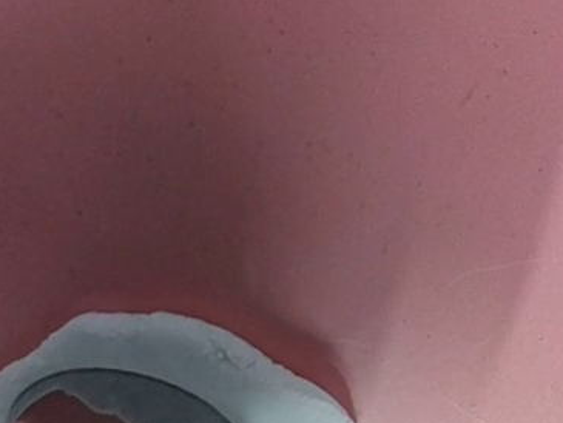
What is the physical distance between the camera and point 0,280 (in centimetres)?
8.8

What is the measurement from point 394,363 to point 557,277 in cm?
3.6

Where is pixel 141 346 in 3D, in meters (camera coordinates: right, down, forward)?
(-0.025, 0.024, 0.090)

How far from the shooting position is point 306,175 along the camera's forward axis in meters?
0.082

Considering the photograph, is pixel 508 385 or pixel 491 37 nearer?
pixel 491 37

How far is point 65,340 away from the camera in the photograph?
9.1 cm

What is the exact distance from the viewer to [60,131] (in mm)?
78

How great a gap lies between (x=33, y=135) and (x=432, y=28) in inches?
2.48

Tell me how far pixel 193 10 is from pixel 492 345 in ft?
0.264

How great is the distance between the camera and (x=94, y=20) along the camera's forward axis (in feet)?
0.235

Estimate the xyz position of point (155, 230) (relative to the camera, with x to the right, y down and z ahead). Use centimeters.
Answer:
(-2.1, 0.3, 8.5)

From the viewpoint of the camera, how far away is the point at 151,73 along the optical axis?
0.075 metres

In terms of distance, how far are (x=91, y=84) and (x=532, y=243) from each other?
0.256 ft

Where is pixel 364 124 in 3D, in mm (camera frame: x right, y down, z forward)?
(13, -13, 79)

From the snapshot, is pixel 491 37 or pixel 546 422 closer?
pixel 491 37

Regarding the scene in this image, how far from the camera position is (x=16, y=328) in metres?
0.093

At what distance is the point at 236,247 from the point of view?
3.42 inches

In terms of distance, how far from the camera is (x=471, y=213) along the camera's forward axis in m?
0.085

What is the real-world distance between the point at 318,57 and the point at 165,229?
36mm

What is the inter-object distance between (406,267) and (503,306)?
0.072 feet
